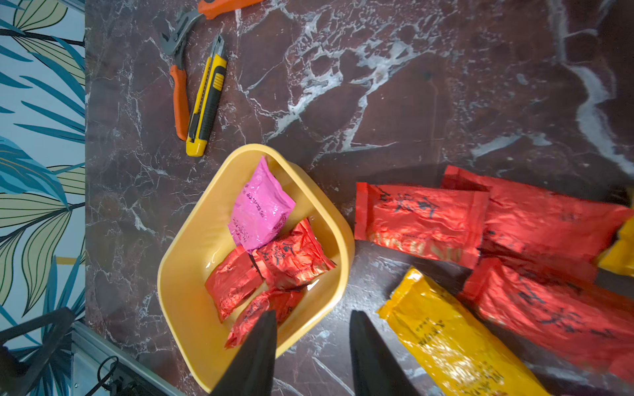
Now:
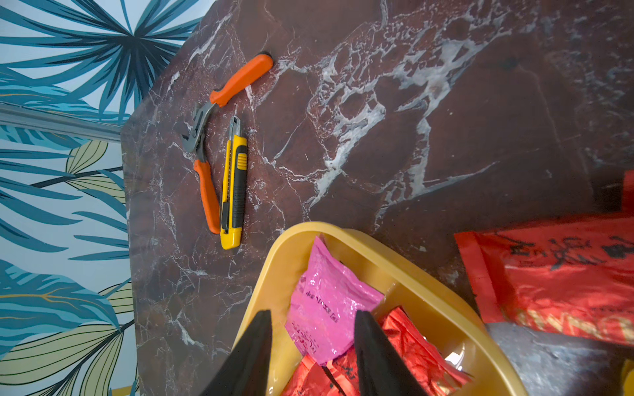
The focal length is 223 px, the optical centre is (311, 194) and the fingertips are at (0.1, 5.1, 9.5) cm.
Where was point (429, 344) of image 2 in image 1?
[317, 243]
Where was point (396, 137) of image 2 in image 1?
[343, 103]
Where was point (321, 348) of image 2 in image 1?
[250, 239]
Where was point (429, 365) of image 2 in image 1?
[314, 256]
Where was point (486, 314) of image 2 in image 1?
[358, 234]
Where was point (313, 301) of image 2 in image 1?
[250, 201]
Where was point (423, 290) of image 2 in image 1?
[323, 211]
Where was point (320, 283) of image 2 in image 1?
[257, 189]
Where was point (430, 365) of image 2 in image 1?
[315, 256]
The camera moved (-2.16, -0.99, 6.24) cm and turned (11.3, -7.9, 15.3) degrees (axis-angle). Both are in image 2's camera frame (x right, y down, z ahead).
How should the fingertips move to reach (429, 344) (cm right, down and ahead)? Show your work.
Same point in image 1: (317, 243)
Lens distortion: small
Without the rotation = (317, 243) rotated by (-11.3, 7.9, -15.3) degrees = (369, 285)
Parallax in x = 369 − 429 = -60 px
Pixels from centre = 369 − 311 = 58 px
Depth = (focal length × move right − pixels from centre × move ahead) / parallax = (223 × (-2.16) − 58 × 6.24) / (-60) = (-481.68 − 361.92) / (-60) = -843.6 / (-60) = 14.1 cm
Right of the camera ≈ 7.5 cm
Down from the camera ≈ 8.9 cm
From the fingertips = (right, down, depth) − fingertips = (7.5, 8.9, 14.1) − (0.1, 5.1, 9.5) = (7.4, 3.8, 4.6) cm
If I closed now, would that point be between the fingertips? no
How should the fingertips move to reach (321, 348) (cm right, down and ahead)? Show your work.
Same point in image 1: (250, 239)
Lens distortion: small, but non-square pixels can throw off triangulation
Depth ≈ 18.0 cm
Right of the camera ≈ 0.8 cm
Down from the camera ≈ 11.6 cm
From the fingertips = (right, down, depth) − fingertips = (0.8, 11.6, 18.0) − (0.1, 5.1, 9.5) = (0.7, 6.5, 8.5) cm
If I closed now, would that point be between the fingertips? no
